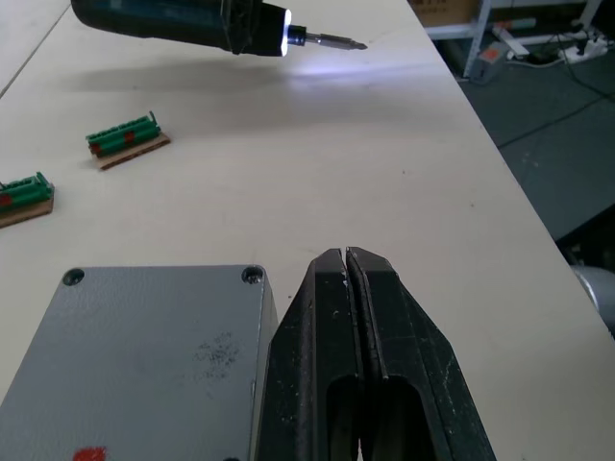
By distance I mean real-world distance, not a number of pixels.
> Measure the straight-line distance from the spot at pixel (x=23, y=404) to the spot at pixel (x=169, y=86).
10.6 inches.
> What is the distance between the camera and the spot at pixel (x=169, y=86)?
12.4 inches.
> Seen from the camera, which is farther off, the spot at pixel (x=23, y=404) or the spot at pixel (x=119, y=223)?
The spot at pixel (x=119, y=223).
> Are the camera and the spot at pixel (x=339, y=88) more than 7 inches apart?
Yes.
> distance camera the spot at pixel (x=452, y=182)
9.5 inches.
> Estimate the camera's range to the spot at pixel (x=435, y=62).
13.3 inches.
